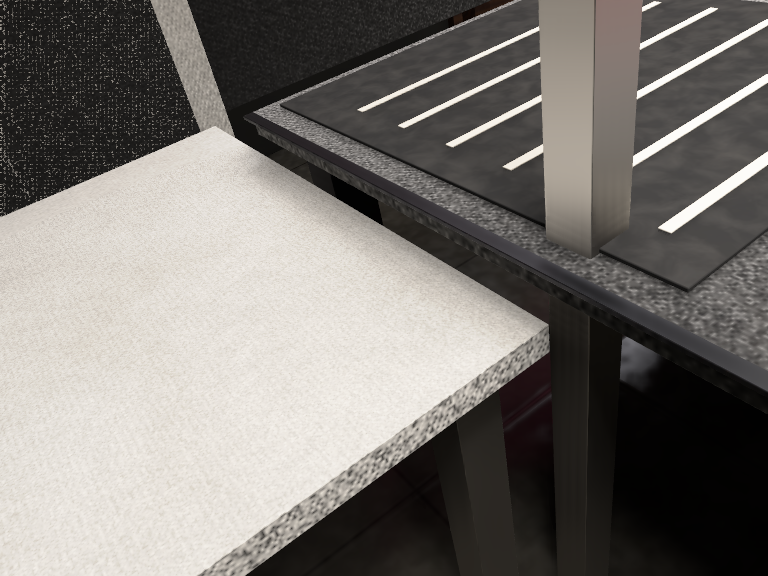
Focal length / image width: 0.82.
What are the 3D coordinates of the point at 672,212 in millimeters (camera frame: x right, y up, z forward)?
(353, 92, 780)

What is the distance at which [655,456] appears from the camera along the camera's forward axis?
149.1cm

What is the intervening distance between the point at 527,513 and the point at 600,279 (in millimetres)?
889

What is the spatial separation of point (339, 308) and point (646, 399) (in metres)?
1.042

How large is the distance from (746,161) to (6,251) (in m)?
1.301

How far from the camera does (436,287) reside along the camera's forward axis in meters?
0.924

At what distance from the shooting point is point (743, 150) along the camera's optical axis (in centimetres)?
86.0

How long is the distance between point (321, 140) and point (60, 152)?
87.4 centimetres

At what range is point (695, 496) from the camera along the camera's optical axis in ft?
4.582

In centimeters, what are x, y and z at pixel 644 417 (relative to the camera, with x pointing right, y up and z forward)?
(64.6, -32.1, 158.2)

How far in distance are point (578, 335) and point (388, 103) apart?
2.011ft

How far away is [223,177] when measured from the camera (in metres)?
1.350

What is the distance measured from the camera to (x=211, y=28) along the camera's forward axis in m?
1.961

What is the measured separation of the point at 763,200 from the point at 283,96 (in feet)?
8.832

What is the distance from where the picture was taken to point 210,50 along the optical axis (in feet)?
6.518

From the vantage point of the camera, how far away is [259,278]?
1.026m

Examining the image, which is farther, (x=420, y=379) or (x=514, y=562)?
(x=514, y=562)

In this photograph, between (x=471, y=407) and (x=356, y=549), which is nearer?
(x=471, y=407)

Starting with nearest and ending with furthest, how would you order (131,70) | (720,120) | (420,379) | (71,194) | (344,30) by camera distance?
(420,379)
(720,120)
(71,194)
(131,70)
(344,30)

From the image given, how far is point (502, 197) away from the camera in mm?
879

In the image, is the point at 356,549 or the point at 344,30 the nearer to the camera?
the point at 356,549

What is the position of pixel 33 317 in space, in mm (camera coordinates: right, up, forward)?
(-582, -49, 1058)

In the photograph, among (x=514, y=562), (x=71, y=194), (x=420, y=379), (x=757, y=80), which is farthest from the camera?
(x=71, y=194)
